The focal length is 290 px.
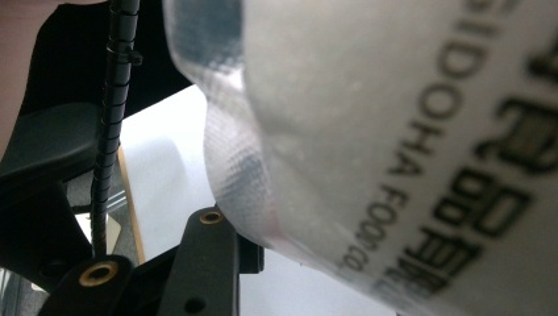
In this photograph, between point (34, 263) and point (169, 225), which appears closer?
point (169, 225)

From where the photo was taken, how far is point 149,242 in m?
0.251

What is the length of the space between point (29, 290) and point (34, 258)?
3.488ft

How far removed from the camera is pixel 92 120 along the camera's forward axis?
238 mm

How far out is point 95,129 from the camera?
9.02 inches

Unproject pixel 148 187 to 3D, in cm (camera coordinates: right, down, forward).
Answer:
(-13.4, 3.1, 29.3)

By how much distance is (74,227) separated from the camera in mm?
292

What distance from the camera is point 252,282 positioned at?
0.685 feet

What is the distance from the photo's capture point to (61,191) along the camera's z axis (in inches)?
10.34

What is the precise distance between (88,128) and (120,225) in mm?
1005

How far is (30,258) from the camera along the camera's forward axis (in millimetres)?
280

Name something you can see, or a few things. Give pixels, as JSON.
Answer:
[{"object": "printed bag", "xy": [395, 132]}]

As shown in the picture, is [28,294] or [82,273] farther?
[28,294]

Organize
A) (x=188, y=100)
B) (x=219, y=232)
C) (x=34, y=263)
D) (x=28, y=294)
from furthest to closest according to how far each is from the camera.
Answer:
(x=28, y=294) > (x=188, y=100) > (x=34, y=263) > (x=219, y=232)

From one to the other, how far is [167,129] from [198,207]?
128mm

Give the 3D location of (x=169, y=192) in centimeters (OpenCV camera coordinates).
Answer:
(-10.8, 3.5, 28.2)

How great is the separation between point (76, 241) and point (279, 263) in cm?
23.3

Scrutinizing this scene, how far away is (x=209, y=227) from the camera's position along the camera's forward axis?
86mm
